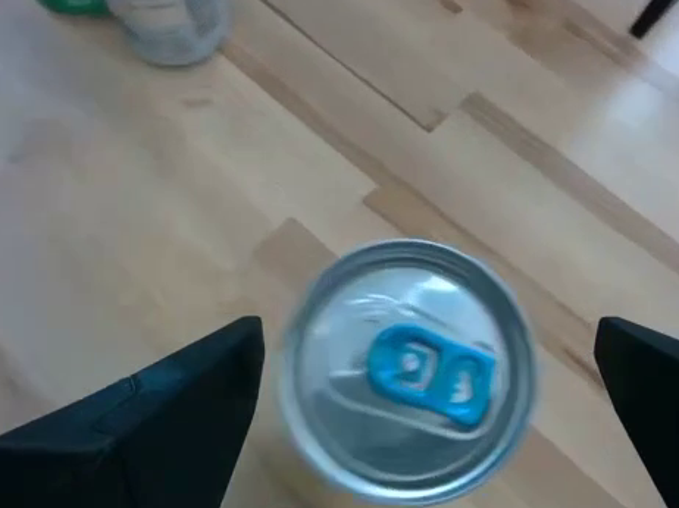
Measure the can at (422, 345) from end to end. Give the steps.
True span ≈ 5.1 cm
Edges: (350, 490), (467, 257)
Span in pixels = sqrt((467 - 350)^2 + (490 - 257)^2) = 261 px
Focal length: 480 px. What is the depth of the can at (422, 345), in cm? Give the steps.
Depth = focal length * true span / span in pixels = 480 * 5.1 / 261 = 9.4 cm
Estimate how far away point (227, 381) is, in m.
0.087
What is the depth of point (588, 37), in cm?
30.4
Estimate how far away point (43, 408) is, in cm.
21.0
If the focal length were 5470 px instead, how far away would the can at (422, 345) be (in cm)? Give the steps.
Depth = focal length * true span / span in pixels = 5470 * 5.1 / 261 = 106.9 cm
